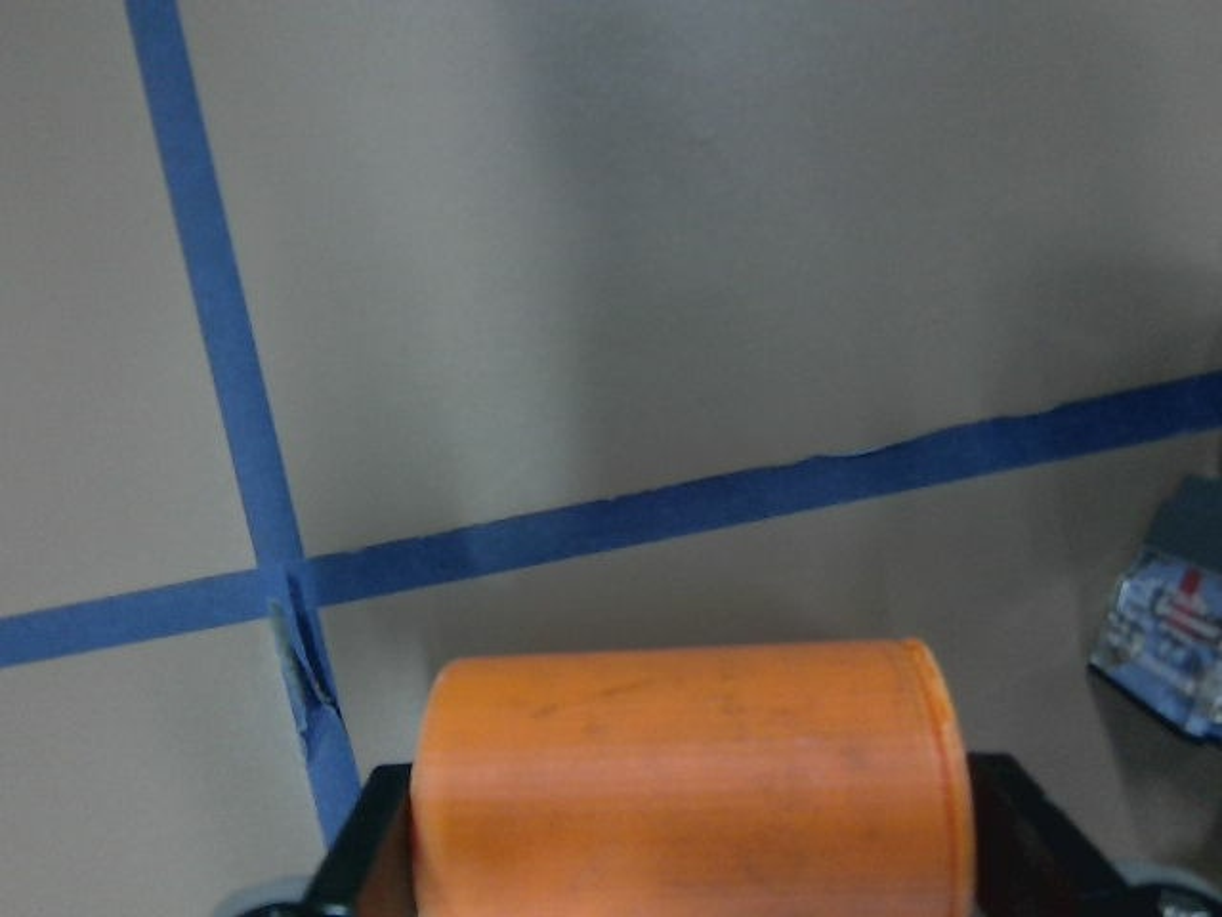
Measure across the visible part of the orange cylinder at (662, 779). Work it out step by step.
Actual size ≈ 7.4 cm
Edge pixels: (413, 779), (967, 779)
Size in pixels = 967 − 413 = 554 px
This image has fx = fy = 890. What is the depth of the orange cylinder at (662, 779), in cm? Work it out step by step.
Depth = focal length × actual size / size in pixels = 890 × 7.4 / 554 = 11.9 cm
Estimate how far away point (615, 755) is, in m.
0.121
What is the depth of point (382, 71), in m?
0.164
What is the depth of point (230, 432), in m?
0.173
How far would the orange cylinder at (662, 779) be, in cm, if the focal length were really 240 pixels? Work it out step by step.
Depth = focal length × actual size / size in pixels = 240 × 7.4 / 554 = 3.2 cm
